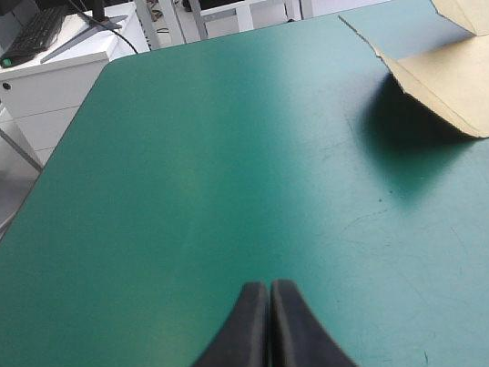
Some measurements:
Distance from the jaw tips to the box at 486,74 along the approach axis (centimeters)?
Roughly 38.1 cm ahead of the tips.
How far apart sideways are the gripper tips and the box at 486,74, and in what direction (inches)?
My estimate is 9.1 in to the right.
